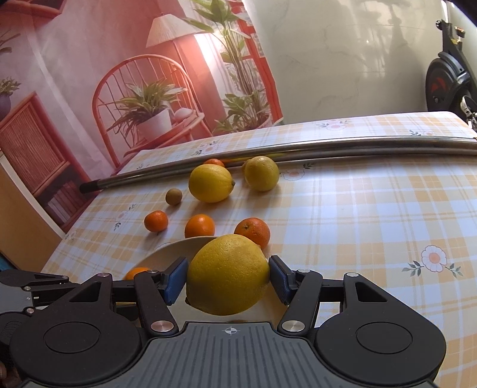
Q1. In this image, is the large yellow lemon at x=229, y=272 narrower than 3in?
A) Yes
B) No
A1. A)

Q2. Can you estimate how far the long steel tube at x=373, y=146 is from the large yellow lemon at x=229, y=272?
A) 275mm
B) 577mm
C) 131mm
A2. A)

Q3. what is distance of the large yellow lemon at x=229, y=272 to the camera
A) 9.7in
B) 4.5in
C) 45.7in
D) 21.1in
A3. B)

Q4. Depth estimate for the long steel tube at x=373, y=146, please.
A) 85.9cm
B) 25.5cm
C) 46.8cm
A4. B)

